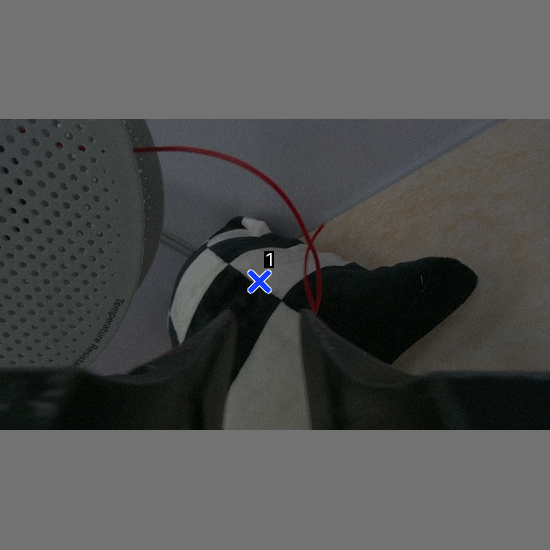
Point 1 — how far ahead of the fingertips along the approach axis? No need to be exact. 15 cm from the fingertips.
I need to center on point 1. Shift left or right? Left, no doubt.
